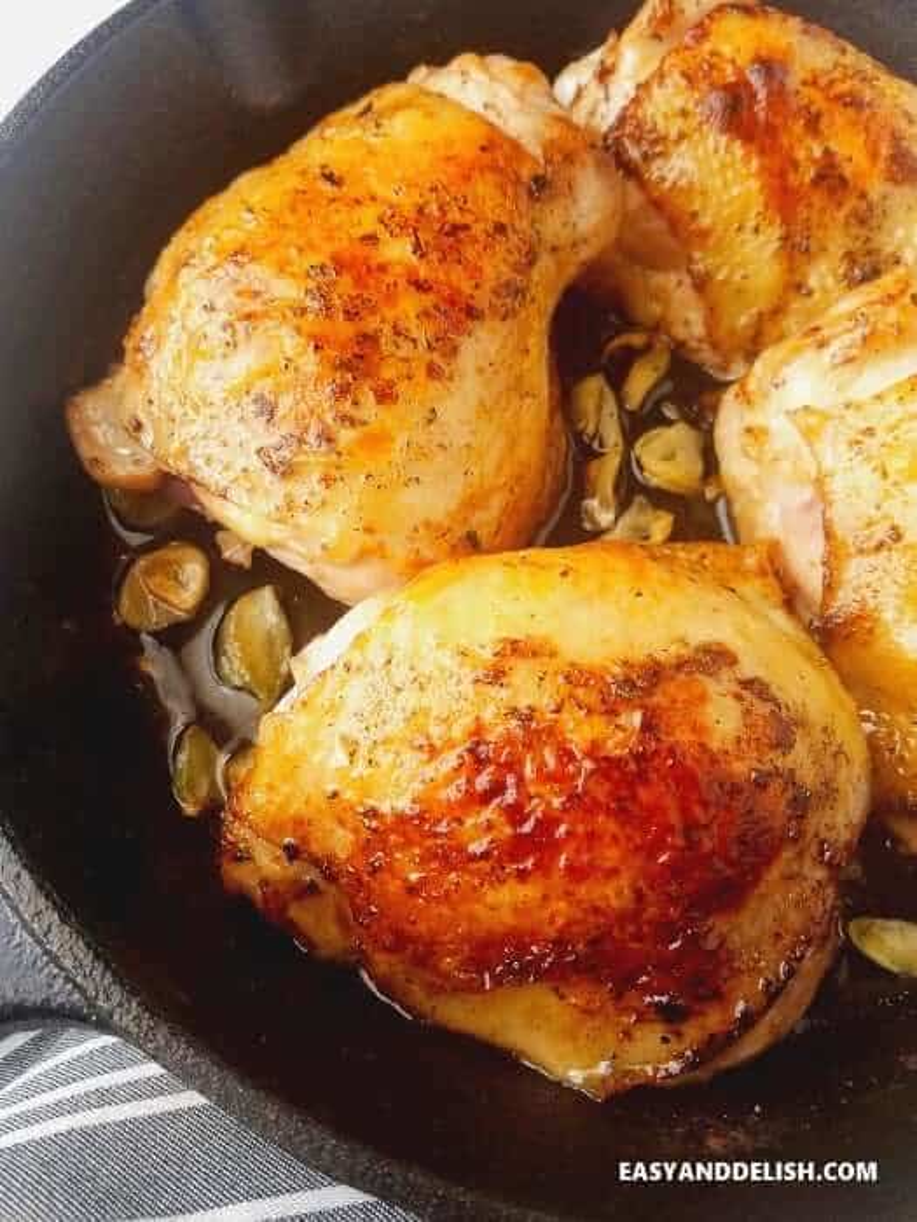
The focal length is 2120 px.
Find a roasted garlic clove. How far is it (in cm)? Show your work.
Pixel: (255, 645)
Opposite edges: (255, 590), (266, 707)
Apparent size = sqrt((266 - 255)**2 + (707 - 590)**2) = 118 px
True size ~ 2.1 cm
Depth = focal length * true size / apparent size = 2120 * 2.1 / 118 = 37.7 cm
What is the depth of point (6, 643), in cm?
35.7
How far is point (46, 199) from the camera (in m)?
0.371
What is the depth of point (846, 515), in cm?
35.1
